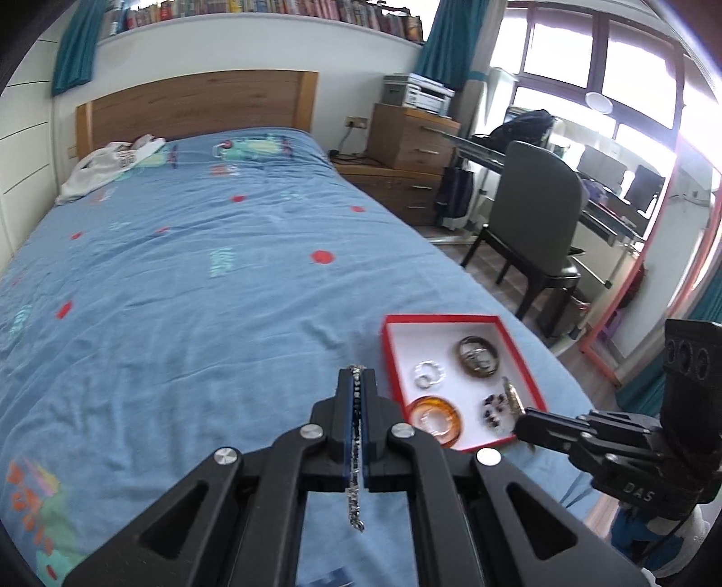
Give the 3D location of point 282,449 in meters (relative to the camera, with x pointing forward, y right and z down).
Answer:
(0.070, -0.021, 0.041)

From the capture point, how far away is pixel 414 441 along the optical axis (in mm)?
73

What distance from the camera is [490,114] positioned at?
149.5 cm

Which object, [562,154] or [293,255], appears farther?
[562,154]

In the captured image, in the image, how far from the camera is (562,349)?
1.18 meters

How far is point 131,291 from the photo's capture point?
36.6cm

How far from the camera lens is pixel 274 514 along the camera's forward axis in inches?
1.83

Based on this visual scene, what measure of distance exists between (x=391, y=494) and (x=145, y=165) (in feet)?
4.67

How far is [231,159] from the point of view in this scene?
3.345ft

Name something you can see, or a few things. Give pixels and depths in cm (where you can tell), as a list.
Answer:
- white garment [108, 165]
- silver chain necklace [355, 451]
- chair [533, 226]: 87.2 cm
- dark bangle [479, 356]
- clear beaded bracelet [429, 374]
- wooden headboard [194, 106]: 106.8 cm

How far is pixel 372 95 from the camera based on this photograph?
1525mm

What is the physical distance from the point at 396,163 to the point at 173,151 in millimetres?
1286

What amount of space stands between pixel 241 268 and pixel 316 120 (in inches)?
60.76

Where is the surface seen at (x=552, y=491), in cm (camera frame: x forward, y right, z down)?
(22.8, 25.1, 24.0)

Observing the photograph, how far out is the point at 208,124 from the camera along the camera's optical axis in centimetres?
118.0

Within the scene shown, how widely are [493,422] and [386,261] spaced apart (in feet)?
1.21

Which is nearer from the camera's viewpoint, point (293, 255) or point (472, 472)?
point (472, 472)

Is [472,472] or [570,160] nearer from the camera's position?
[472,472]
